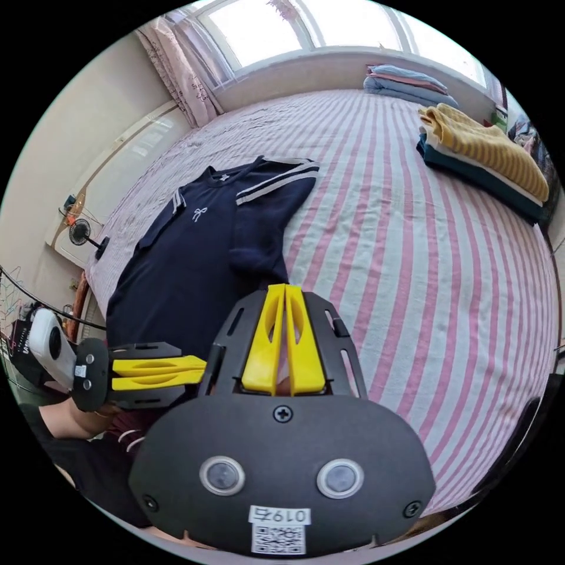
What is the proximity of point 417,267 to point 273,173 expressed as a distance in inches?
15.93

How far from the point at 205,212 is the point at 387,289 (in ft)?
1.54

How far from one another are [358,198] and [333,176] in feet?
0.31

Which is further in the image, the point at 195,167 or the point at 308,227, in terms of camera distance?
the point at 195,167

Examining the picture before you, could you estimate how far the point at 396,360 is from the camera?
0.17 m

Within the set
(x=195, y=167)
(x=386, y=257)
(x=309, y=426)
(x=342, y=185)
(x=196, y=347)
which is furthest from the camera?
(x=195, y=167)

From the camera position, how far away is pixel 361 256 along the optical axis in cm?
23.7

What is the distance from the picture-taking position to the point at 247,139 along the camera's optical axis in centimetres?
60.1

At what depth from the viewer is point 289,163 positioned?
36.3 cm

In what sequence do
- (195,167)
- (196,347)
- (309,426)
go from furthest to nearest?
(195,167)
(196,347)
(309,426)

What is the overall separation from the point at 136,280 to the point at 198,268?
32.0 cm

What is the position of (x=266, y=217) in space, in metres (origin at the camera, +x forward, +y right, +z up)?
(0.310, -0.036, 0.138)

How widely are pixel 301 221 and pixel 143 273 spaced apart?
0.51 m

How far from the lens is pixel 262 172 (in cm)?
39.9

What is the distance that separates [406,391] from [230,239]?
40.4 cm

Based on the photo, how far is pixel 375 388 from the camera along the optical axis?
16.4 cm

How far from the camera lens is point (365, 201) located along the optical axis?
0.890 ft

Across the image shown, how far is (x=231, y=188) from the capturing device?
0.42 meters

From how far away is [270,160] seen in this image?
0.39 meters

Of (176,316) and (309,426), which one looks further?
(176,316)

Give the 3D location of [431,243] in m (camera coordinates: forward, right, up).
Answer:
(0.202, 0.240, 0.071)

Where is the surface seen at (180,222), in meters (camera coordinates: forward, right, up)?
(0.442, -0.330, 0.207)

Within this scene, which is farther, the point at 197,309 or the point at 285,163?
the point at 285,163
